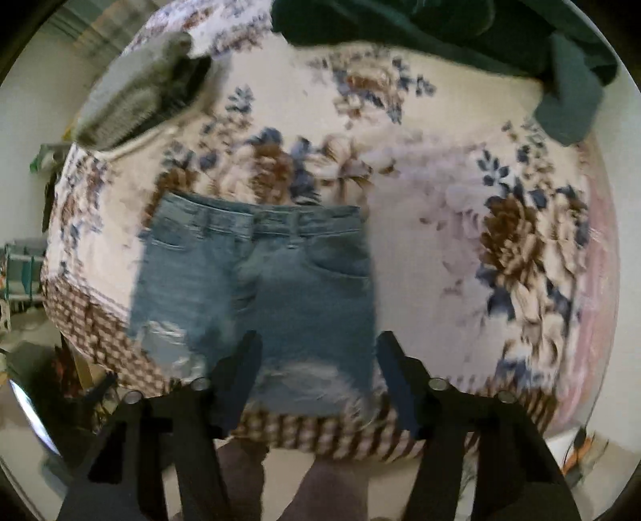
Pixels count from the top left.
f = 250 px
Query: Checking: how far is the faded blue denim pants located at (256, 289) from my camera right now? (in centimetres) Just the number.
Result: 31.0
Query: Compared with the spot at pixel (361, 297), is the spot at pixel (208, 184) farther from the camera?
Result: Yes.
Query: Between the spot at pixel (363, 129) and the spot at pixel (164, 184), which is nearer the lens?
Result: spot at pixel (363, 129)
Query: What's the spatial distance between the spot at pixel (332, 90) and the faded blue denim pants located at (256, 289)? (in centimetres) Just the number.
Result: 32.7
